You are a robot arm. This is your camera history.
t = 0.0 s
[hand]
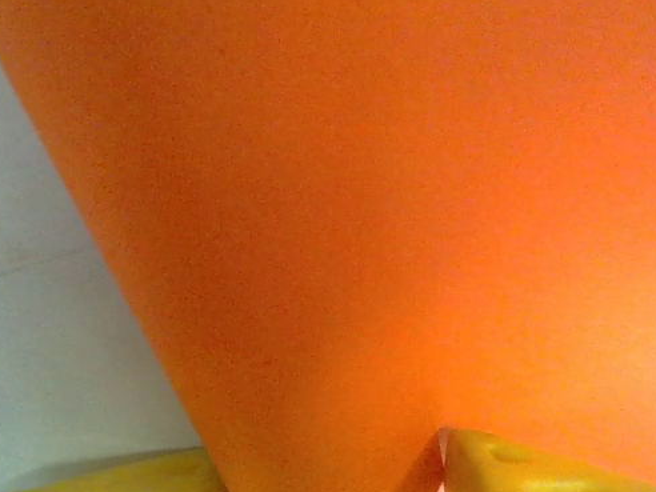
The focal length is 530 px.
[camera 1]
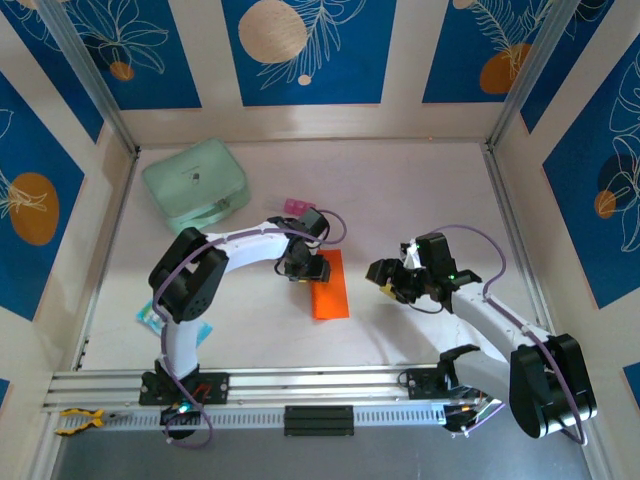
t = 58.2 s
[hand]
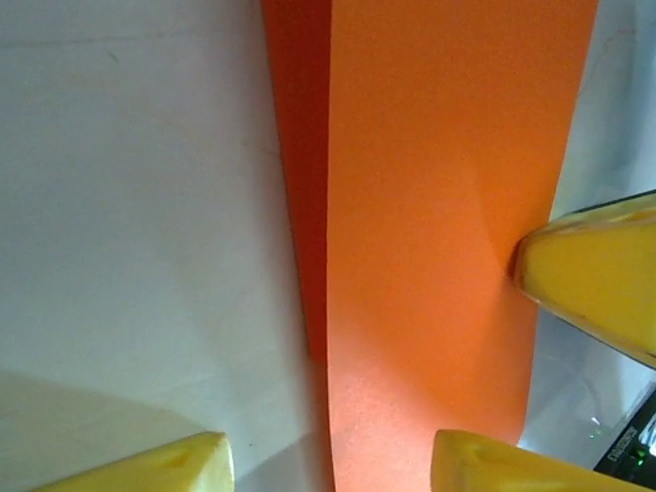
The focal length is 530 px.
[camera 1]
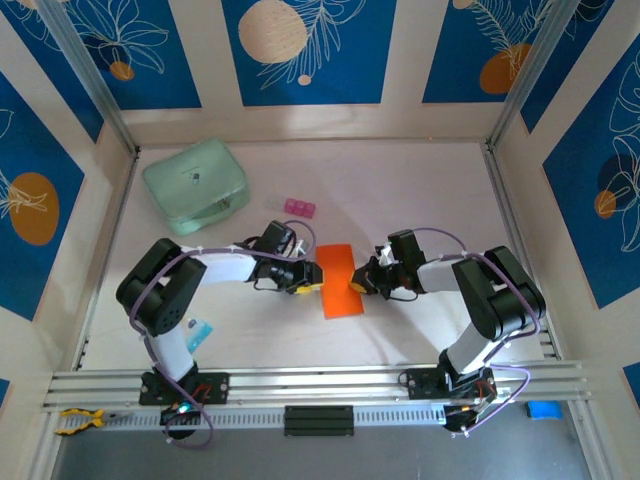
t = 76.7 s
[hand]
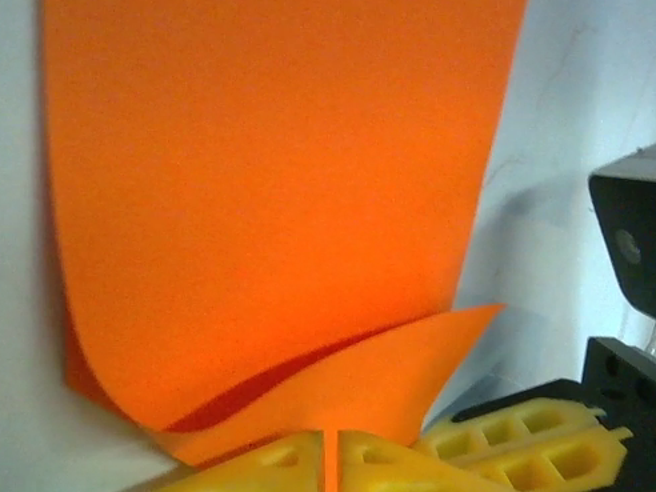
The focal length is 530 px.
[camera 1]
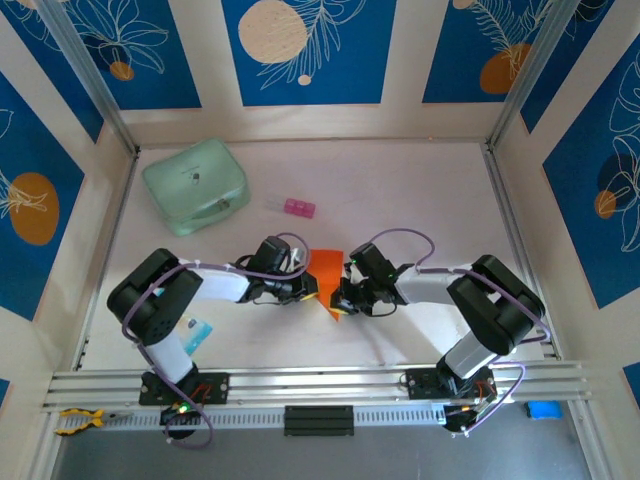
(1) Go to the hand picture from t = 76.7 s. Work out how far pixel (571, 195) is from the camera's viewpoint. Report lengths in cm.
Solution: 20
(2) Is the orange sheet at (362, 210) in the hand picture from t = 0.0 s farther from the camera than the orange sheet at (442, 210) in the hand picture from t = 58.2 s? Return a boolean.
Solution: False
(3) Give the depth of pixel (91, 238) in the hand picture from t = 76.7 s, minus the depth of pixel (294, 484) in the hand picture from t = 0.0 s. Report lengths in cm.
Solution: -2
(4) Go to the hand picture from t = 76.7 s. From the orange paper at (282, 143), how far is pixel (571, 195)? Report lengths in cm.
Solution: 16
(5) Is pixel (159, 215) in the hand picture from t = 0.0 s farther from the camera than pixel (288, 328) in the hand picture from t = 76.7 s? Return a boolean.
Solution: False
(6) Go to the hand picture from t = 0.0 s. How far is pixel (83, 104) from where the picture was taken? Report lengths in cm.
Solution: 6
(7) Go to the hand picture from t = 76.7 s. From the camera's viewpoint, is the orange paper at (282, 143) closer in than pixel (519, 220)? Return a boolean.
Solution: True
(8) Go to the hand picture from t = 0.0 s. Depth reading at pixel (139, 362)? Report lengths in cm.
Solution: 8
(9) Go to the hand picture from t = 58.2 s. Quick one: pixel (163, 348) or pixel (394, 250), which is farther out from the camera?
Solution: pixel (394, 250)
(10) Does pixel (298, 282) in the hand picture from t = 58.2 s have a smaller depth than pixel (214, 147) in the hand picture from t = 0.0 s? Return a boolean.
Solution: False
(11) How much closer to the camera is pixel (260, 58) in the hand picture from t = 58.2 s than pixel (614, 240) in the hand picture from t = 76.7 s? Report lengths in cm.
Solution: 7
